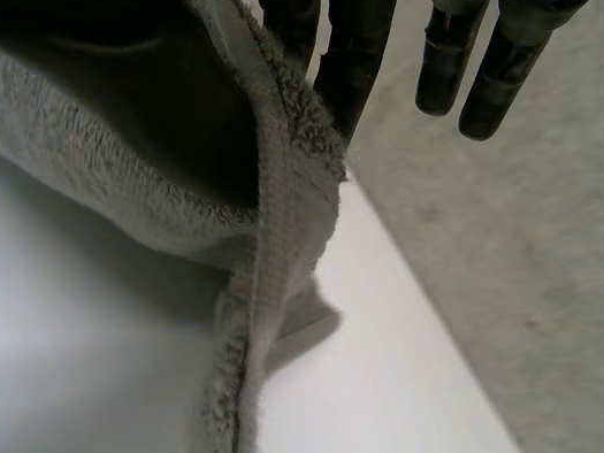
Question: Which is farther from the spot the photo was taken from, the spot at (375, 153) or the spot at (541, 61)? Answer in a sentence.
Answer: In terms of distance to the camera, between the spot at (375, 153) and the spot at (541, 61) the larger belongs to the spot at (375, 153).

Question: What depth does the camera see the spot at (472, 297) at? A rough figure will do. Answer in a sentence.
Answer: Measured from the camera, the spot at (472, 297) is 65 cm away.

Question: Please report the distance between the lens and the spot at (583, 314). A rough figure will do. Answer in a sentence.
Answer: Relative to the camera, the spot at (583, 314) sits at a depth of 57 cm.

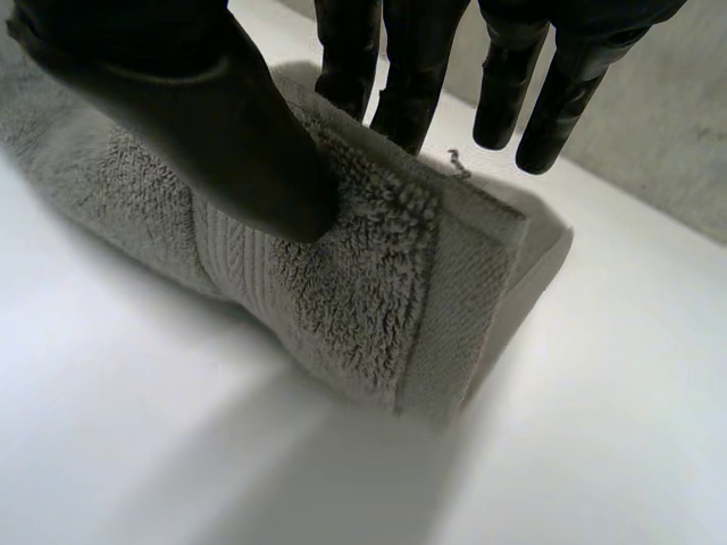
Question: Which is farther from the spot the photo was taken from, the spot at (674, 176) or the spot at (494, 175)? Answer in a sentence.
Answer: In terms of distance to the camera, between the spot at (674, 176) and the spot at (494, 175) the larger belongs to the spot at (674, 176).

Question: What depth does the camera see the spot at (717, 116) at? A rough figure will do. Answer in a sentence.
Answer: Measured from the camera, the spot at (717, 116) is 55 cm away.

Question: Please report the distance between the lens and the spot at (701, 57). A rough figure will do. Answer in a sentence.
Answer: Relative to the camera, the spot at (701, 57) sits at a depth of 54 cm.

